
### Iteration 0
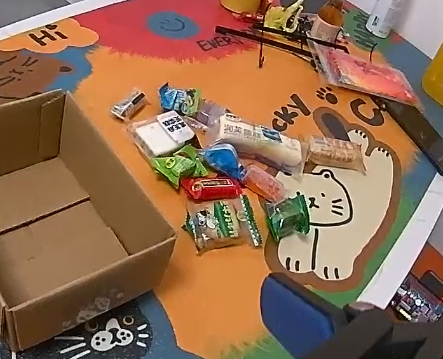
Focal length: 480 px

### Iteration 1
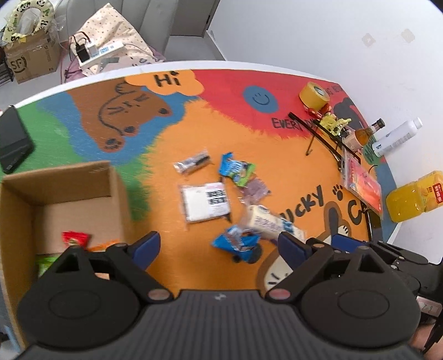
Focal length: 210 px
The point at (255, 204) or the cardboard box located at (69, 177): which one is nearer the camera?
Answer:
the cardboard box located at (69, 177)
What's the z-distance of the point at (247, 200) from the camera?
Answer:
33.1 cm
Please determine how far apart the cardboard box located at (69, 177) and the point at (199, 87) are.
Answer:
33.2 cm
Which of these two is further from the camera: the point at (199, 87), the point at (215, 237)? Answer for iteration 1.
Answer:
the point at (199, 87)
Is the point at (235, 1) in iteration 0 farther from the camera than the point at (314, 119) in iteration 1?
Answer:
yep
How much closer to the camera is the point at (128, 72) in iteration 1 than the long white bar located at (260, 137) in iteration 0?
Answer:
23.6 cm
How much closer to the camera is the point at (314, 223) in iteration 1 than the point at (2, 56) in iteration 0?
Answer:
24.9 cm
